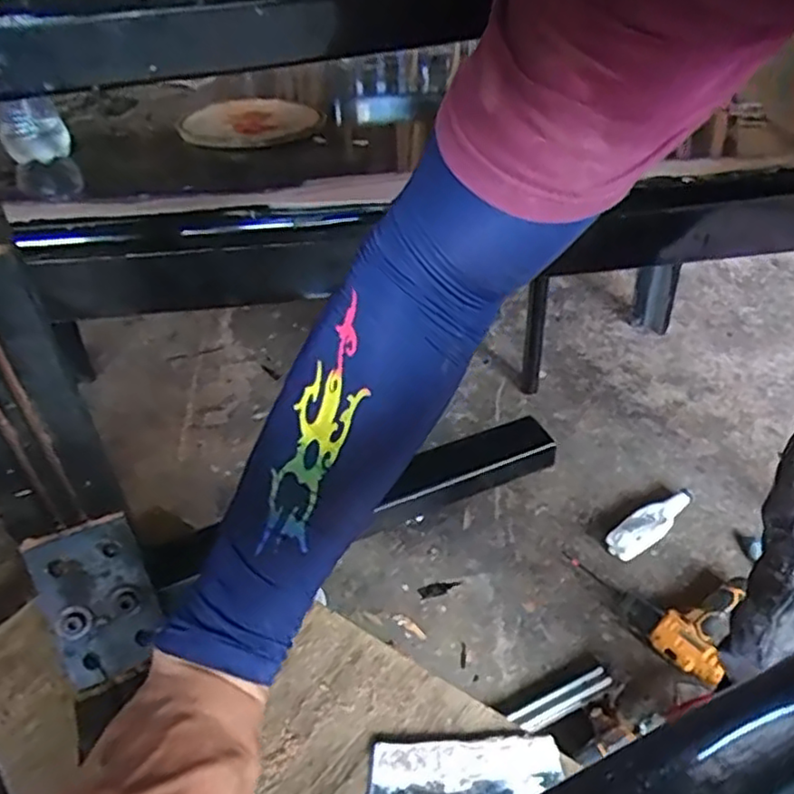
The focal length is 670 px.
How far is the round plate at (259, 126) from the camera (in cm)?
71.4
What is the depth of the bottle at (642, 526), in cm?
122.8
